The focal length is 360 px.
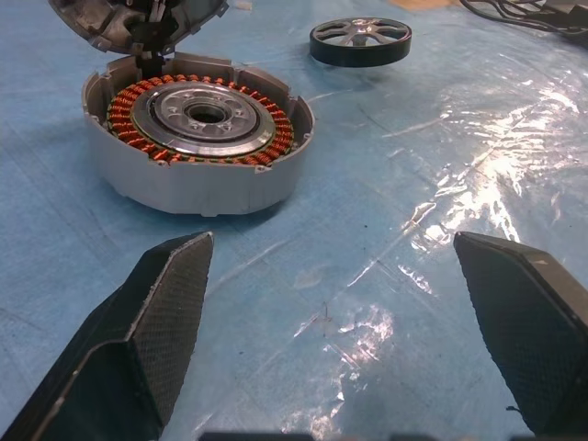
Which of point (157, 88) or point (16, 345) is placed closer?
point (16, 345)

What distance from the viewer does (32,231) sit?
0.122 m

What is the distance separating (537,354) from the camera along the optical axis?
0.225ft

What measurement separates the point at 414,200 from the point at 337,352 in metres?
0.099

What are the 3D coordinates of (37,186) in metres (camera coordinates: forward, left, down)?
(0.137, 0.100, -0.014)

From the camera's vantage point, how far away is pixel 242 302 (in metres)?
0.121

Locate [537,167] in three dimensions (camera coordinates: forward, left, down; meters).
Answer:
(0.243, -0.162, -0.037)

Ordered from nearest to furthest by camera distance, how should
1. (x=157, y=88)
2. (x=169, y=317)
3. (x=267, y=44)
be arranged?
(x=169, y=317)
(x=157, y=88)
(x=267, y=44)

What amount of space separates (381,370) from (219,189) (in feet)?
0.267

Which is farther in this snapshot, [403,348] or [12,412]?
[403,348]

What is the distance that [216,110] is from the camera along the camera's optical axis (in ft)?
0.517

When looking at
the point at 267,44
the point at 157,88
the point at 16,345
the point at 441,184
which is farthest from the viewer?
the point at 267,44

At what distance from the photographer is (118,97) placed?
14.6 centimetres

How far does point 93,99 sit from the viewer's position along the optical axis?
13.8 cm

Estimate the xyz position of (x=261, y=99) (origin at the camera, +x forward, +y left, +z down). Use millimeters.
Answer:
(174, 17, -59)

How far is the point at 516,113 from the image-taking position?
0.983 ft

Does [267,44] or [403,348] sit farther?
[267,44]

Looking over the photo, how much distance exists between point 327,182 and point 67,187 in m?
0.112

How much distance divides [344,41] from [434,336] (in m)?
0.233

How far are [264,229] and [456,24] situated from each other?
18.30 inches

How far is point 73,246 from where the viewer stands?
0.398ft

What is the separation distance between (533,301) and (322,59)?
25.4 cm

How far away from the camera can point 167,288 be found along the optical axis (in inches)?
2.81
